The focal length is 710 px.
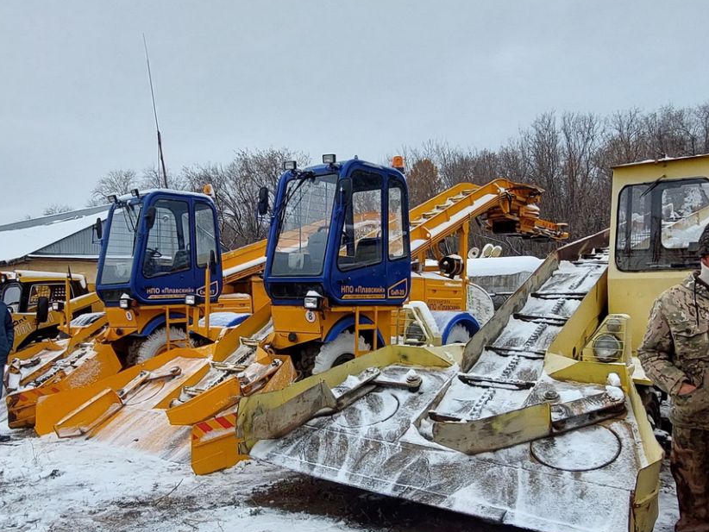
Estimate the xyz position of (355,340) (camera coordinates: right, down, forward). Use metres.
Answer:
(0.00, 0.76, 7.01)

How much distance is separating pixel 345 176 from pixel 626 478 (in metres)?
4.03

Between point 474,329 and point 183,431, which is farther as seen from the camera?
point 474,329

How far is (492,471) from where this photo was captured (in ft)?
13.0

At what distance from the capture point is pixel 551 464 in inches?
152

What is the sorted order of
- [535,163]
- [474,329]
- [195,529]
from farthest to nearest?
[535,163], [474,329], [195,529]

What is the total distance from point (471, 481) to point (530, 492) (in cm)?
34

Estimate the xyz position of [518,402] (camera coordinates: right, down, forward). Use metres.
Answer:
(1.04, 0.88, 4.53)

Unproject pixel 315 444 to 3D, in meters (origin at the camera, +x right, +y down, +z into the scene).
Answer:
(-0.26, 1.19, 4.61)

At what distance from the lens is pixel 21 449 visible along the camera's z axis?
6737 millimetres

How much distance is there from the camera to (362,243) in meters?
6.95

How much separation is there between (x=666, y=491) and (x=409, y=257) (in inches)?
129

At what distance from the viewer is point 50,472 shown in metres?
5.83

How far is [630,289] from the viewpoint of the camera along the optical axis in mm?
6179

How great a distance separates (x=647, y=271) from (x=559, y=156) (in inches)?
1300

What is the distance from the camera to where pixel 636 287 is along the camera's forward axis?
6.15 meters

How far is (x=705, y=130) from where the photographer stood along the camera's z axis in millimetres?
37050

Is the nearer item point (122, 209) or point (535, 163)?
point (122, 209)

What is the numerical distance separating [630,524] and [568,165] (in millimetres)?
35165

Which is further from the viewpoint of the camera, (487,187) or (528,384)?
(487,187)

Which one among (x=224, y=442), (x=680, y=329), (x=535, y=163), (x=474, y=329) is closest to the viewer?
(x=680, y=329)

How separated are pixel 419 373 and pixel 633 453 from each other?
5.49ft

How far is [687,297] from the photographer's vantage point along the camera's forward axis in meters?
3.64
